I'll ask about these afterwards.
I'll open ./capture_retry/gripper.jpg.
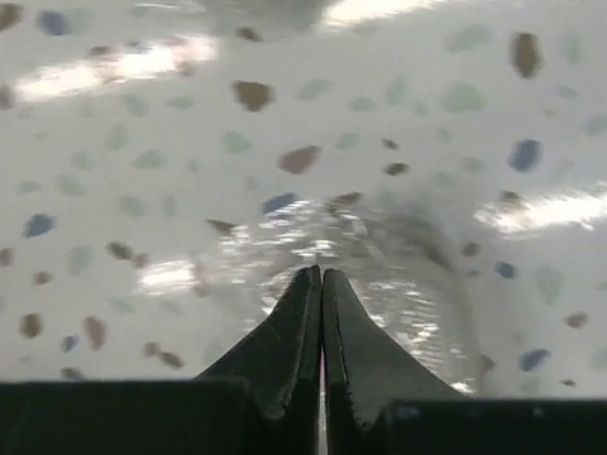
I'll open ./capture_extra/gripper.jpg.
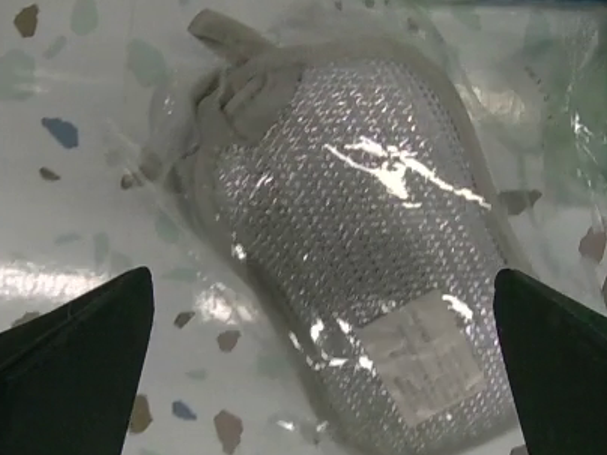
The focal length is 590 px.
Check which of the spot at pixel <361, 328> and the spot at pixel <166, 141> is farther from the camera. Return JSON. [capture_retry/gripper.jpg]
{"answer": "spot at pixel <166, 141>"}
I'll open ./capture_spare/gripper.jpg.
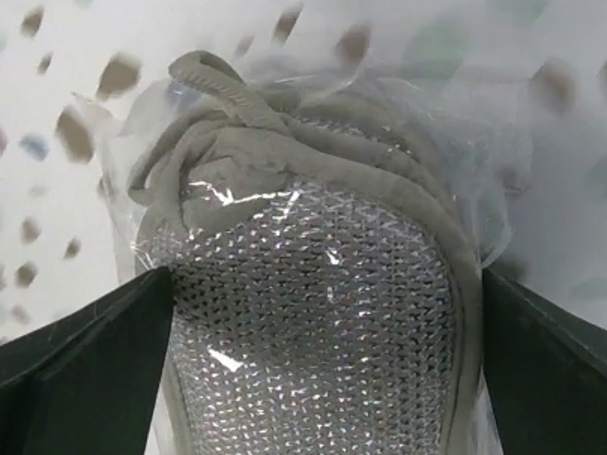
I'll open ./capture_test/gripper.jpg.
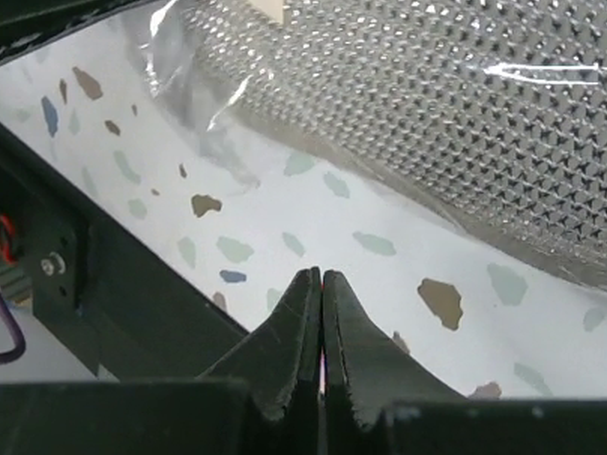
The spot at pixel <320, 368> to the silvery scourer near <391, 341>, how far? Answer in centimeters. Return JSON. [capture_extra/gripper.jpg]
{"answer_cm": 2.5}
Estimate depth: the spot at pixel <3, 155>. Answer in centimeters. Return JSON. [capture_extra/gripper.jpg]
{"answer_cm": 23.3}
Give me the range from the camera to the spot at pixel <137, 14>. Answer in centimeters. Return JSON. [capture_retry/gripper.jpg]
{"answer_cm": 28.7}
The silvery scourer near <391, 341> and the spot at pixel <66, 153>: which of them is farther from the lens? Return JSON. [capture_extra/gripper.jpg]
{"answer": "spot at pixel <66, 153>"}
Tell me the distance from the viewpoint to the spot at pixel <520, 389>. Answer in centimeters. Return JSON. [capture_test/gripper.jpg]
{"answer_cm": 19.2}
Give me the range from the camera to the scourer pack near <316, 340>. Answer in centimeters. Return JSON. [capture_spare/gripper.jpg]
{"answer_cm": 13.7}
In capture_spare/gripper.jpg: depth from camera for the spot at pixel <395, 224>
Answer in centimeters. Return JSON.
{"answer_cm": 12.4}
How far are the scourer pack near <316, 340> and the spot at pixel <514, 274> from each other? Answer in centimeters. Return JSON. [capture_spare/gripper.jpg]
{"answer_cm": 6.9}
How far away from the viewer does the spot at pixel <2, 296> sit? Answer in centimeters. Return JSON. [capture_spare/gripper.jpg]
{"answer_cm": 26.1}
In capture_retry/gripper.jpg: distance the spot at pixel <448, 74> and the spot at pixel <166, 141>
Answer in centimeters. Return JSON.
{"answer_cm": 14.3}
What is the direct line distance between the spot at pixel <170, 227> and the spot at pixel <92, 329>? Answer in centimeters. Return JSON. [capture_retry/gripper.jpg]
{"answer_cm": 7.9}
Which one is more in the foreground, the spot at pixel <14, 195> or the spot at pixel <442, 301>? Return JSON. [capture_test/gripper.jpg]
{"answer": "spot at pixel <442, 301>"}
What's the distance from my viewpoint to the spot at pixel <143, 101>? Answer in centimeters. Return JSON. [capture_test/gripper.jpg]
{"answer_cm": 25.0}
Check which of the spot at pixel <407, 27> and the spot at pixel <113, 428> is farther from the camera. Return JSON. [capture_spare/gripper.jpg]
{"answer": "spot at pixel <407, 27>"}
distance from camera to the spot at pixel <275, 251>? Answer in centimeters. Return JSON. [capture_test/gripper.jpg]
{"answer_cm": 23.8}
